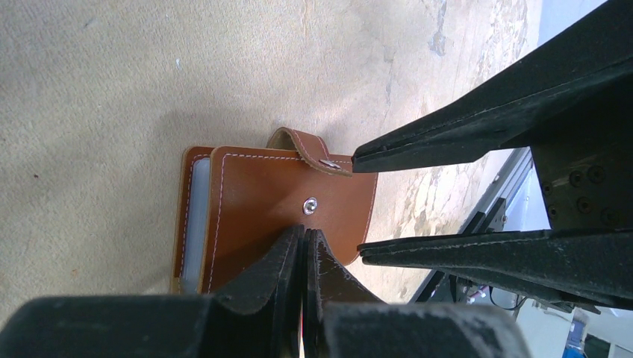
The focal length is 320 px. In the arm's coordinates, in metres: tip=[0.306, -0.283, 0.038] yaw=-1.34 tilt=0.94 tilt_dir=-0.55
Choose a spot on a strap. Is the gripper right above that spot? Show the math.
Strap: pixel (307, 146)
Where the gripper would land: (262, 216)
Gap right in the picture ≈ 0.006 m
Gap up in the picture ≈ 0.040 m
Picture right, in the arm's axes = (cos(yaw), sin(yaw)) = (cos(-1.34), sin(-1.34)) = (0.229, -0.973)
Picture up, in the arm's axes = (-sin(yaw), cos(yaw)) = (0.973, 0.229)
Move = gap right · picture right + gap up · picture up = 0.006 · (0.229, -0.973) + 0.040 · (0.973, 0.229) = (0.040, 0.003) m
Target = tip + move = (0.306, -0.283) + (0.040, 0.003) = (0.346, -0.280) m
Distance to move = √(0.040² + 0.003²) = 0.040 m
Lined up (within 0.02 m)? 0.040 ≥ 0.02, so no
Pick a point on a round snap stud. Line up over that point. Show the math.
Round snap stud: pixel (310, 205)
Where the gripper would land: (262, 216)
Gap right in the picture ≈ 0.008 m
Gap up in the picture ≈ 0.012 m
Picture right, in the arm's axes = (cos(yaw), sin(yaw)) = (cos(-1.34), sin(-1.34)) = (0.229, -0.973)
Picture up, in the arm's axes = (-sin(yaw), cos(yaw)) = (0.973, 0.229)
Move = gap right · picture right + gap up · picture up = 0.008 · (0.229, -0.973) + 0.012 · (0.973, 0.229) = (0.014, -0.005) m
Target = tip + move = (0.306, -0.283) + (0.014, -0.005) = (0.320, -0.288) m
Distance to move = √(0.014² + (-0.005)²) = 0.015 m
Lined up before the move (within 0.02 m)? 0.015 < 0.02, so yes
